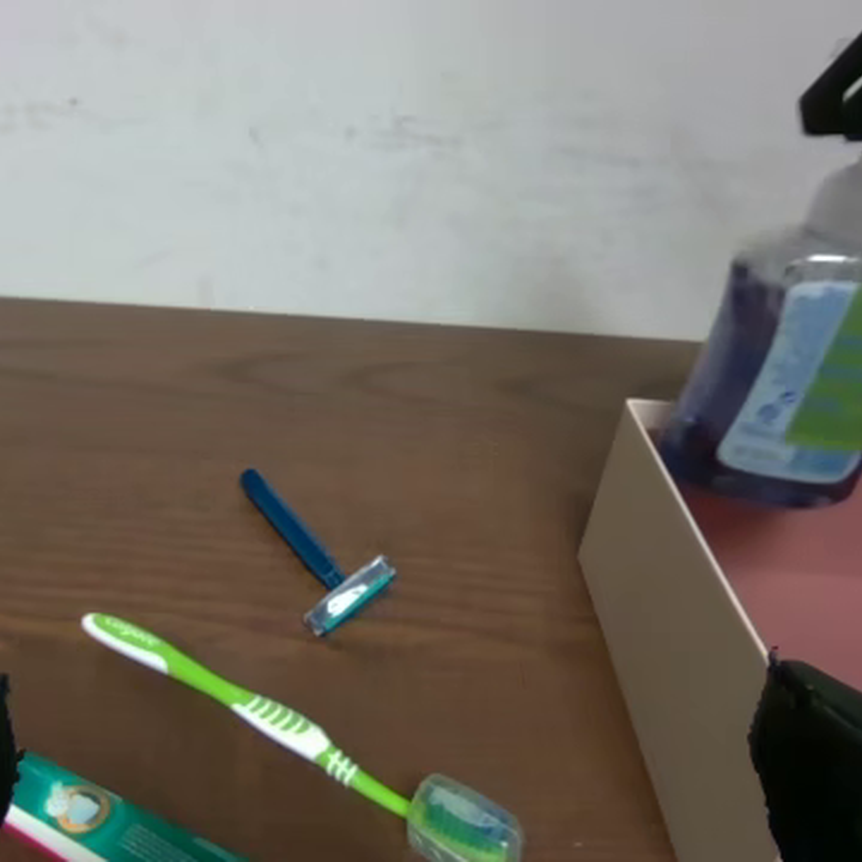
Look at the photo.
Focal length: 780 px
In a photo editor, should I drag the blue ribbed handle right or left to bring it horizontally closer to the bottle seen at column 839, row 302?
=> right
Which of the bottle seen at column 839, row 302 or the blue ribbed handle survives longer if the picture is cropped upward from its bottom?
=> the bottle
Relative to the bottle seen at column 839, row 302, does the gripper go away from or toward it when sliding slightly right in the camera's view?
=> toward
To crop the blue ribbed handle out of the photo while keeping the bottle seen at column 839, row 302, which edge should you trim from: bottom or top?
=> bottom
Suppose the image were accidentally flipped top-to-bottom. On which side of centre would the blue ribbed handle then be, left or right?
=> left
